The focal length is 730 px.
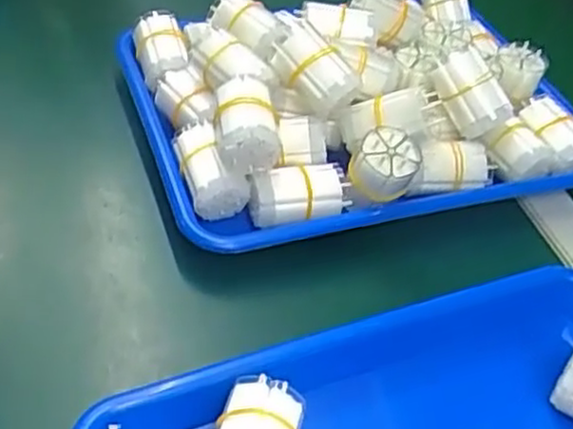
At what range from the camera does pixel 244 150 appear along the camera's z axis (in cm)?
45.4

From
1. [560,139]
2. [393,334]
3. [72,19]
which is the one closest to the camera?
[393,334]

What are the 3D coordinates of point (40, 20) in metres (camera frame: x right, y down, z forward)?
(-0.249, -0.197, 0.713)

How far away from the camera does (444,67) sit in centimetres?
52.0

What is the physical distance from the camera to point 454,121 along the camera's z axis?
21.78 inches

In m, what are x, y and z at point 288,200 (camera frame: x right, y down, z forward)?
(0.001, -0.009, 0.471)

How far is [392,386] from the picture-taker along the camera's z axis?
1.399ft

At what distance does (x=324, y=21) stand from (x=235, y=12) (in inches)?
2.69

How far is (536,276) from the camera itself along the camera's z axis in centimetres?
46.4

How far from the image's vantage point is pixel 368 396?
0.421 metres

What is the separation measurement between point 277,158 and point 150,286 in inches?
4.59

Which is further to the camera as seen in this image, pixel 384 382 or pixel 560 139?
pixel 560 139

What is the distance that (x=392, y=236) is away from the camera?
0.529 m

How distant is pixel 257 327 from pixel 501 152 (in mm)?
225

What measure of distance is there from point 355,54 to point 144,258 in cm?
21.4

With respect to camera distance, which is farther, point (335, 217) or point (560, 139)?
point (560, 139)

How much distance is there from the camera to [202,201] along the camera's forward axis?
18.49 inches

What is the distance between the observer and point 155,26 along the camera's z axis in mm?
561

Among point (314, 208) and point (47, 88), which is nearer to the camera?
point (314, 208)

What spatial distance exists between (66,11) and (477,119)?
0.439m

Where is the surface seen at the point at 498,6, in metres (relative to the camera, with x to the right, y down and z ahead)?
(0.445, -0.442, 1.580)

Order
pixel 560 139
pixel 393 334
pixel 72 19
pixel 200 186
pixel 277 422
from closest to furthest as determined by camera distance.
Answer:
pixel 277 422, pixel 393 334, pixel 200 186, pixel 560 139, pixel 72 19

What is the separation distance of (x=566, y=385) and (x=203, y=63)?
30.4 centimetres
